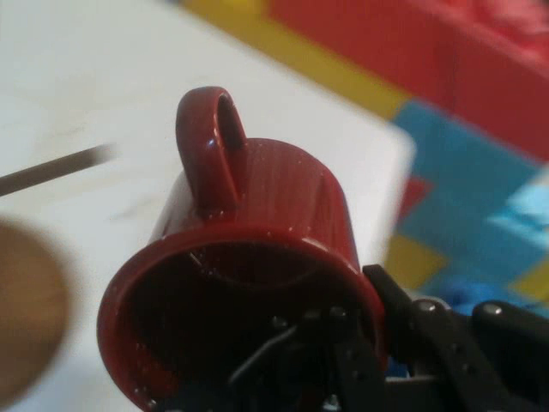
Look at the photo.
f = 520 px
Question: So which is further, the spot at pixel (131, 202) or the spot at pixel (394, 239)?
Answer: It's the spot at pixel (394, 239).

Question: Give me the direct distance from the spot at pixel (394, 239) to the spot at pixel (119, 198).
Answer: They're about 757 millimeters apart.

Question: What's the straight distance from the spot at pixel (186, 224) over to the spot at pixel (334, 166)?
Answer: Somewhere around 467 millimeters.

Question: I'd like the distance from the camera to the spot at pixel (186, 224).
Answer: Its depth is about 140 millimeters.

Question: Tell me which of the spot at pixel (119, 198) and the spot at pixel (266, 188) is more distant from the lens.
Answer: The spot at pixel (119, 198) is further away.

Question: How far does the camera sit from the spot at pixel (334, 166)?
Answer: Depth: 594 millimeters.

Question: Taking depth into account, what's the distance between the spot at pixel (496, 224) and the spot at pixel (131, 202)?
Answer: Roughly 764 millimeters in a straight line.

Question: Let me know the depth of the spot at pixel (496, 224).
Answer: 995 millimeters or so.

